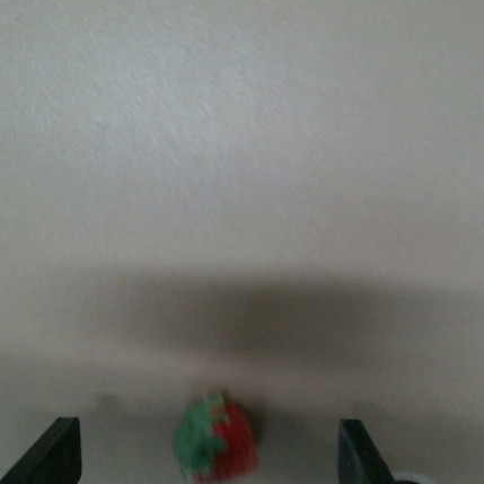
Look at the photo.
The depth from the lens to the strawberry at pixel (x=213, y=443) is 161 millimeters.
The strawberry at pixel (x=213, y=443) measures 30 millimeters across.
